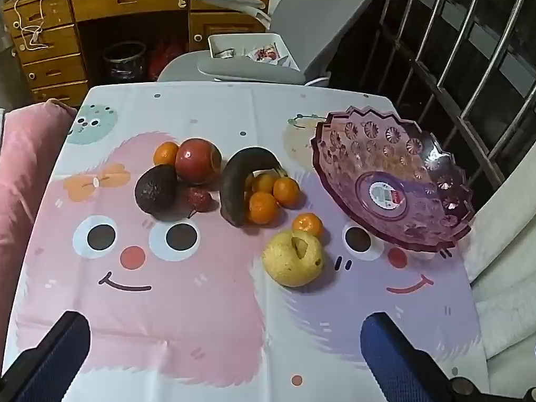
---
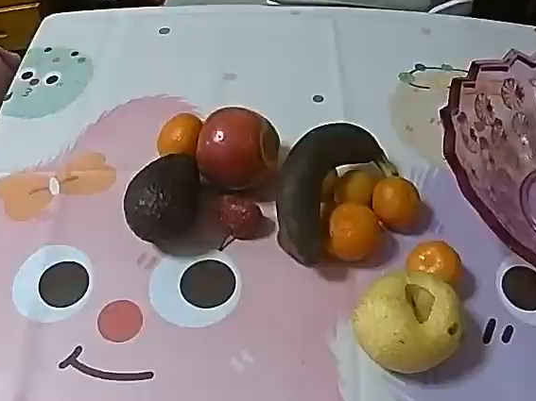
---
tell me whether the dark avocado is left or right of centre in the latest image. left
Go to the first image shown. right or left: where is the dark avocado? left
